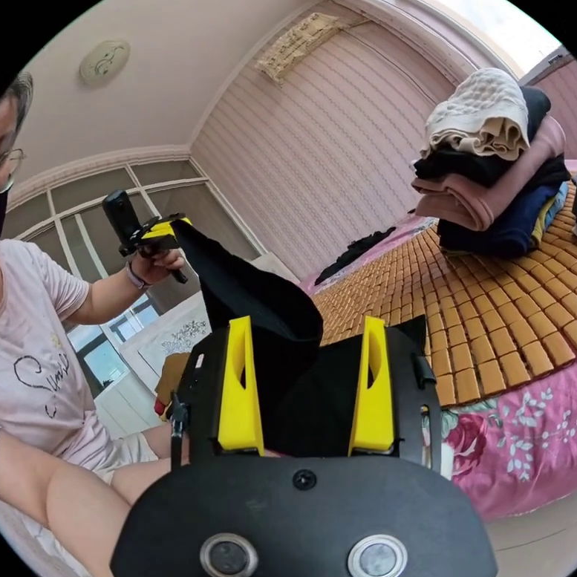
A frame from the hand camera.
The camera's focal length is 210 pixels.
Q1. The surface at (x=199, y=167) and the surface at (x=396, y=144): which is further from the camera?
A1. The more distant is the surface at (x=199, y=167).

Q2. Between the surface at (x=157, y=441) and the surface at (x=274, y=233), which is nearer the lens?
A2. Pretty sure it's the surface at (x=157, y=441).

Q3. Which sits in front relative to the camera, the surface at (x=284, y=172) or the surface at (x=186, y=186)?
A3. The surface at (x=284, y=172) is nearer.

Q4. Let me know the depth of the surface at (x=220, y=164). (in m)
A4. It's about 2.39 m away.

Q5. So how far is the surface at (x=284, y=172) from the surface at (x=274, y=233) in m?
A5. ~0.72 m

Q6. How far is the surface at (x=199, y=167) located from the surface at (x=396, y=144) in m?
A6. approx 2.43 m

